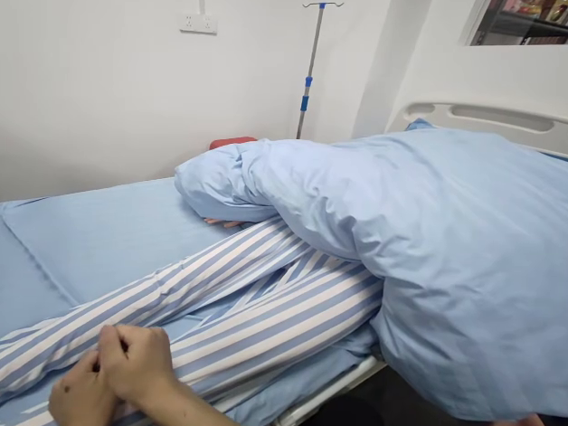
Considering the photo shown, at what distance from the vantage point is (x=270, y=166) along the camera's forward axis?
618 mm

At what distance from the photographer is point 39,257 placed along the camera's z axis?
674 mm

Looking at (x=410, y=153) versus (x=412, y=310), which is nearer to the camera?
(x=412, y=310)

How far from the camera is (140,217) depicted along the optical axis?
0.85 metres

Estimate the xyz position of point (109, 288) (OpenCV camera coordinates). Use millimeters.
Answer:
(-390, 219, 636)

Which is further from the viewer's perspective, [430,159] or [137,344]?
[430,159]

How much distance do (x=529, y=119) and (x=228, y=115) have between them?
1.29 metres

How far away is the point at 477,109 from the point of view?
129.1cm

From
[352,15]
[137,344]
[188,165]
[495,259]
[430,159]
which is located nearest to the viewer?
[137,344]

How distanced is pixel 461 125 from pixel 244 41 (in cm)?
111.4

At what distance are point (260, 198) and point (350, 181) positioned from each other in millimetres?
256

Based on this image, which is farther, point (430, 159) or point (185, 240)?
point (185, 240)

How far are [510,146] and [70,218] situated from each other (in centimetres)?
120.1

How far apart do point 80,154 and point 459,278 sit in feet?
4.84

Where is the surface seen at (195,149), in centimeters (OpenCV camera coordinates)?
(-47.8, -44.8, 141.7)

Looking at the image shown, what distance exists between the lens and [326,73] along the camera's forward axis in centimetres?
131.9

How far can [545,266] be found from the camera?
16.66 inches

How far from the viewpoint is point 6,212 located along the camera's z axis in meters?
0.79

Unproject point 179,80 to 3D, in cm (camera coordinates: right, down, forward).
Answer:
(-49.3, -81.4, 115.6)

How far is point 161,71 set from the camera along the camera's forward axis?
1.09 metres

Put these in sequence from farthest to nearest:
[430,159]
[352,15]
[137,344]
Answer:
[352,15] → [430,159] → [137,344]

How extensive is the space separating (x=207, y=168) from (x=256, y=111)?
35.52 inches

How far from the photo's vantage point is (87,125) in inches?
43.30
